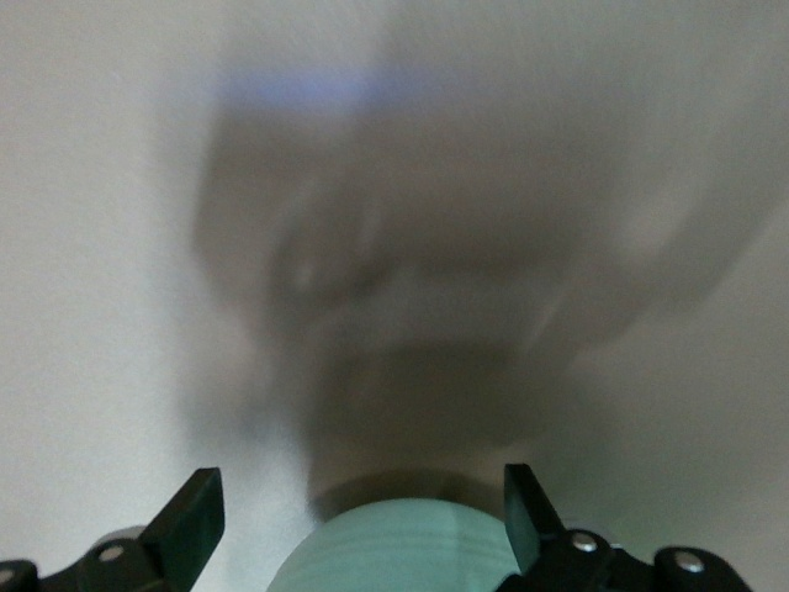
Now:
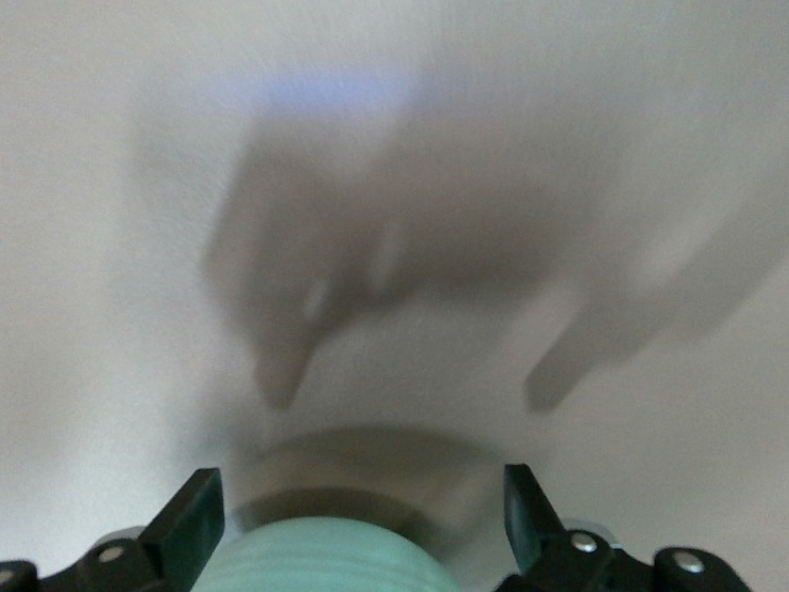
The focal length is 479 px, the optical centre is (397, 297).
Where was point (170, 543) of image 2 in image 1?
on the gripper
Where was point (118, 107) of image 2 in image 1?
[159, 109]
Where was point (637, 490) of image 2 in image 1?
[722, 442]
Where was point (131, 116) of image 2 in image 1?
[172, 116]
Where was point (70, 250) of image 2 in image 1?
[128, 259]
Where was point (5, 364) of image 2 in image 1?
[79, 379]
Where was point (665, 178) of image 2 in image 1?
[726, 101]
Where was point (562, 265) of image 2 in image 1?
[622, 211]
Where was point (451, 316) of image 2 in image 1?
[510, 279]
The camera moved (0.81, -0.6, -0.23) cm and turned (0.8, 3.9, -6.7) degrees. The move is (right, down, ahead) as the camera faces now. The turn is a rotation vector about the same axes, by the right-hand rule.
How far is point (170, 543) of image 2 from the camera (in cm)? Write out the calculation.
Same point in image 1: it moves with the camera, so can't triangulate
Estimated depth ≈ 11.5 cm
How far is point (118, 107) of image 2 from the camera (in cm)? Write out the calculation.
Same point in image 1: (159, 109)
Lens distortion: small
Without the rotation = (159, 109) rotated by (-0.8, -3.9, 6.7) degrees = (143, 81)
Disparity in y = 81 − 107 = -26 px
Pixels from centre = 81 − 297 = -216 px
Depth = (focal length × move down − pixels from centre × move ahead) / disparity = (479 × (-0.6) − (-216) × (-0.23)) / (-26) = (-287.4 − 49.68) / (-26) = -337.08 / (-26) = 13.0 cm
